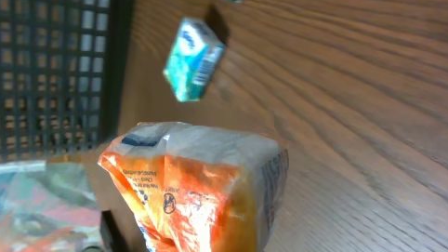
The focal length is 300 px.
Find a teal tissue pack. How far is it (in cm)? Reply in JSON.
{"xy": [197, 50], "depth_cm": 29.7}
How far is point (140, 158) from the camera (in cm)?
8.5
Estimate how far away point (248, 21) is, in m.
0.273
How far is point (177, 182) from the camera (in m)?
0.074
